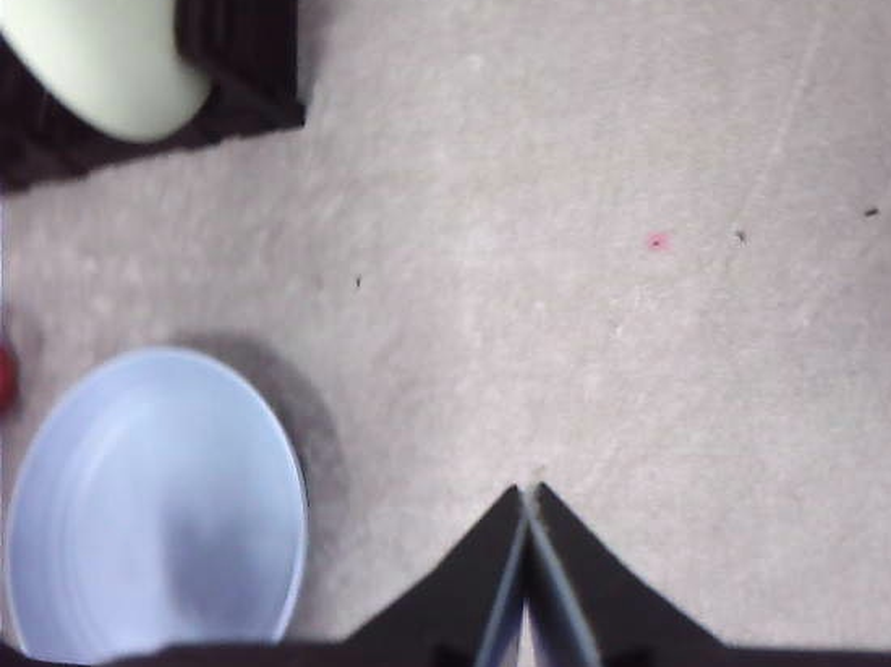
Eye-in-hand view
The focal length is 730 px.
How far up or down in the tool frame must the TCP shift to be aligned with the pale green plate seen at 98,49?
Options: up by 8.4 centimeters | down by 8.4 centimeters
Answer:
up by 8.4 centimeters
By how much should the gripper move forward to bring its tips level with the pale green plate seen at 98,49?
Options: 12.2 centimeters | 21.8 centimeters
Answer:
21.8 centimeters
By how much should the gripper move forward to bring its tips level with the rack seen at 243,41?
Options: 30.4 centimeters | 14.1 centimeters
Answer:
30.4 centimeters
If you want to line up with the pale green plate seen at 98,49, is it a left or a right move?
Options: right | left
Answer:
left
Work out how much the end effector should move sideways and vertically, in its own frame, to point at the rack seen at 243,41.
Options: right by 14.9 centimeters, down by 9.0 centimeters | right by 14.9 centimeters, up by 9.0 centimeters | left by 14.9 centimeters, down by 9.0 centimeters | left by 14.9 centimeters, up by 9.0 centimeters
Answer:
left by 14.9 centimeters, up by 9.0 centimeters
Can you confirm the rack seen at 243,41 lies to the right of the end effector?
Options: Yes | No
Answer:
No
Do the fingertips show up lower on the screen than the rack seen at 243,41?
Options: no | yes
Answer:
yes
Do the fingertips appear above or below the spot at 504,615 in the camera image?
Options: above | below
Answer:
above
